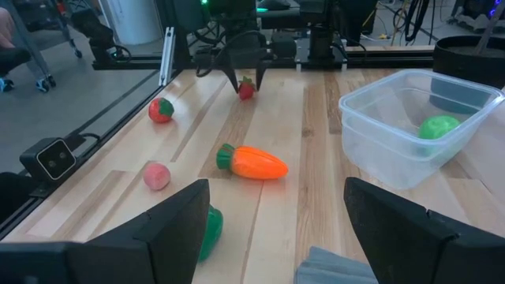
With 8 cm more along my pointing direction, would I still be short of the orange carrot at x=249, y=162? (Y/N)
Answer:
Y
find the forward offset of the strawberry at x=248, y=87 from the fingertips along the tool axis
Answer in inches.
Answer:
17 in
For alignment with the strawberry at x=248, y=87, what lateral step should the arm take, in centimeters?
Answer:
left by 2 cm
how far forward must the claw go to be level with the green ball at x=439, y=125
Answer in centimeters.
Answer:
22 cm
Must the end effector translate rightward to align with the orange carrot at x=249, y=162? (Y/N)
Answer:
N
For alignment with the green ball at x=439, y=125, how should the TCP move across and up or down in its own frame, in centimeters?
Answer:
right by 22 cm; down by 4 cm
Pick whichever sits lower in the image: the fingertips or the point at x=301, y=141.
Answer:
the fingertips
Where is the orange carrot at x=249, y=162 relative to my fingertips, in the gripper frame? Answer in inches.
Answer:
left by 1 in; down by 3 in; forward by 7 in
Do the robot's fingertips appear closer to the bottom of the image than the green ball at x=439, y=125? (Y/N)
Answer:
Y
